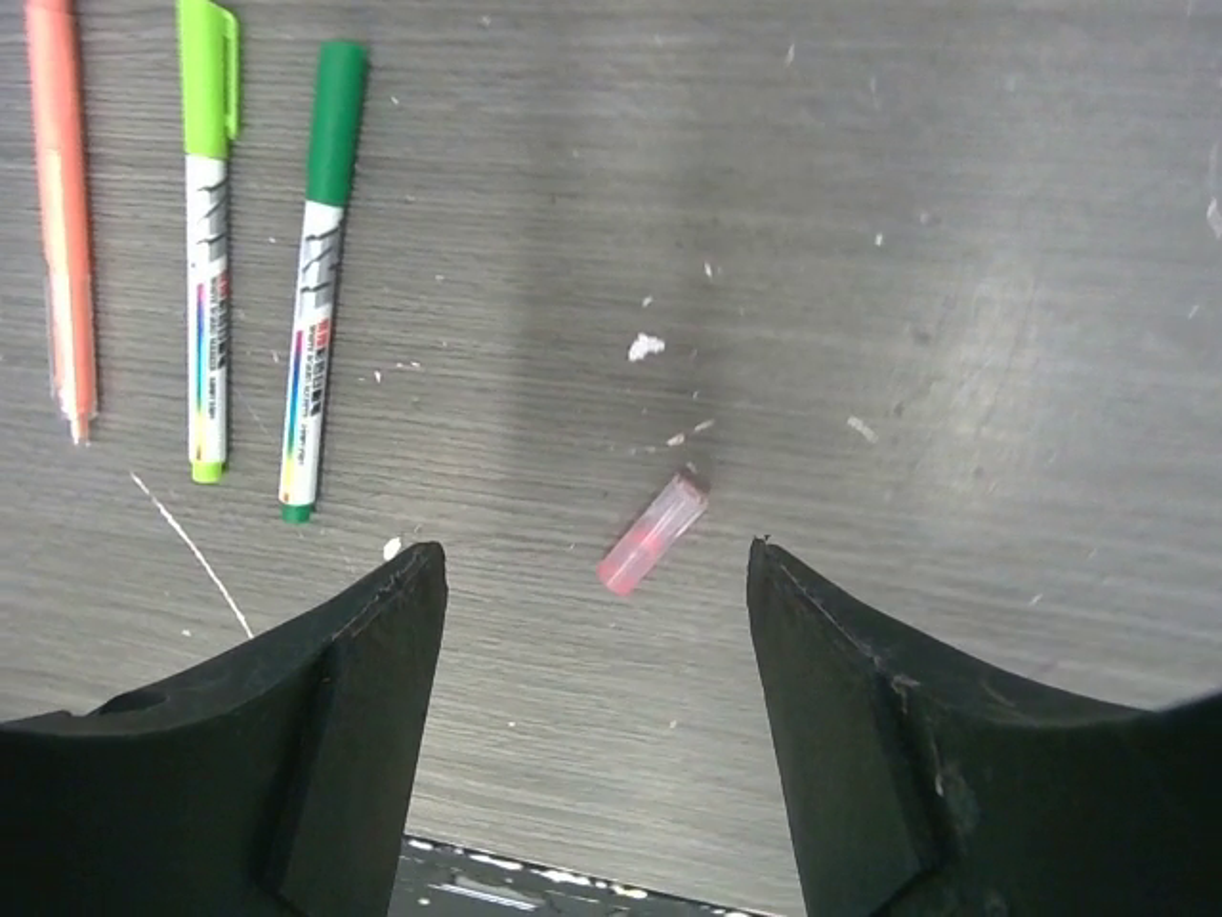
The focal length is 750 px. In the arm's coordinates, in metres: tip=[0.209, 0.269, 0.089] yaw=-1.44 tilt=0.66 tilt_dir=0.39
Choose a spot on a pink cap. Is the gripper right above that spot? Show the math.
Pink cap: pixel (680, 505)
Spot straight below the gripper: (644, 468)
Gap right in the image ≈ 0.011 m
Gap up in the image ≈ -0.010 m
Image right, in the arm's axes = (cos(yaw), sin(yaw)) = (cos(-1.44), sin(-1.44)) = (0.130, -0.991)
Image up, in the arm's axes = (-sin(yaw), cos(yaw)) = (0.991, 0.130)
Move = gap right × image right + gap up × image up = 0.011 × (0.130, -0.991) + (-0.010) × (0.991, 0.130) = (-0.008, -0.012) m
Target = tip + move = (0.209, 0.269) + (-0.008, -0.012) = (0.201, 0.257) m
Length of the move = √((-0.008)² + (-0.012)²) = 0.014 m
Lined up (within 0.02 m)? 0.014 < 0.02, so yes
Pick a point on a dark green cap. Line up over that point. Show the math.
Dark green cap: pixel (340, 58)
Spot straight below the gripper: (644, 468)
Gap right in the image ≈ -0.081 m
Gap up in the image ≈ 0.112 m
Image right, in the arm's axes = (cos(yaw), sin(yaw)) = (cos(-1.44), sin(-1.44)) = (0.130, -0.991)
Image up, in the arm's axes = (-sin(yaw), cos(yaw)) = (0.991, 0.130)
Move = gap right × image right + gap up × image up = -0.081 × (0.130, -0.991) + 0.112 × (0.991, 0.130) = (0.100, 0.095) m
Target = tip + move = (0.209, 0.269) + (0.100, 0.095) = (0.309, 0.364) m
Length of the move = √(0.100² + 0.095²) = 0.138 m
Lined up to begin with (within 0.02 m)? 0.138 ≥ 0.02, so no
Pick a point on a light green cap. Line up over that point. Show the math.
Light green cap: pixel (205, 472)
Spot straight below the gripper: (644, 468)
Gap right in the image ≈ -0.142 m
Gap up in the image ≈ -0.006 m
Image right, in the arm's axes = (cos(yaw), sin(yaw)) = (cos(-1.44), sin(-1.44)) = (0.130, -0.991)
Image up, in the arm's axes = (-sin(yaw), cos(yaw)) = (0.991, 0.130)
Move = gap right × image right + gap up × image up = -0.142 × (0.130, -0.991) + (-0.006) × (0.991, 0.130) = (-0.024, 0.140) m
Target = tip + move = (0.209, 0.269) + (-0.024, 0.140) = (0.185, 0.409) m
Length of the move = √((-0.024)² + 0.140²) = 0.142 m
Lined up to begin with (within 0.02 m)? 0.142 ≥ 0.02, so no
